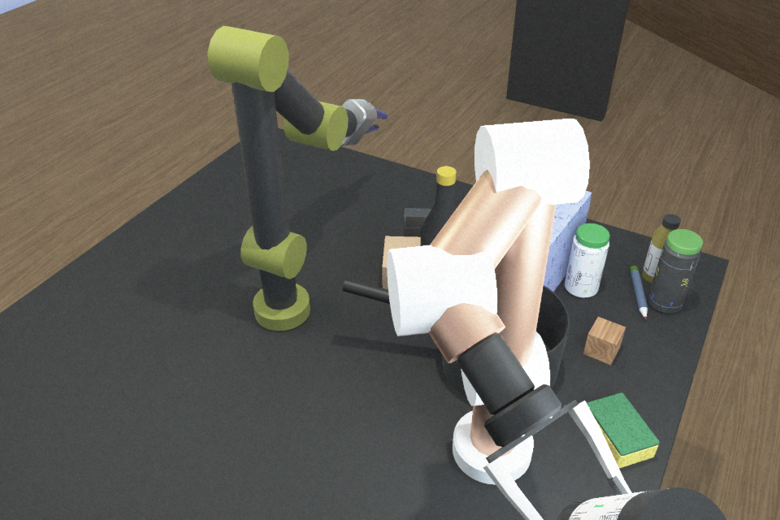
Tell me the distance from the camera to the jar @ 587,260. Give it in feet. Return JSON. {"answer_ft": 4.2}
Roughly how far is the cube @ 604,340 from the jar @ 587,260 in the actual scene? Give it in feet. Return JSON. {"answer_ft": 0.5}
How far is the sponge @ 623,430 from where the picture was taken? Give it in feet. Return JSON. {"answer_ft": 3.5}
Estimate how far the sponge @ 623,430 lies from the point at 327,492 in the physical scene. Give it in feet. Return JSON. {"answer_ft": 1.5}
Of the point at 327,492 and the point at 657,262, which is a longer way from the camera? Return JSON. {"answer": "point at 657,262"}
How much deeper does the point at 632,138 sit in the image than the cube @ 604,340? Give it in feet. Return JSON. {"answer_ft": 7.9}
